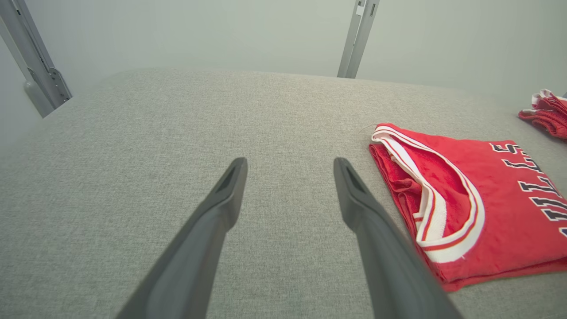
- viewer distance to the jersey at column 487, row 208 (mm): 199
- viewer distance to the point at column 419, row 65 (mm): 786
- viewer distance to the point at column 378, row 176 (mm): 239
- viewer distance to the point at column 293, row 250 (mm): 177
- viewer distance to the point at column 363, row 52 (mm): 743
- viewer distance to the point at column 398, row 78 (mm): 811
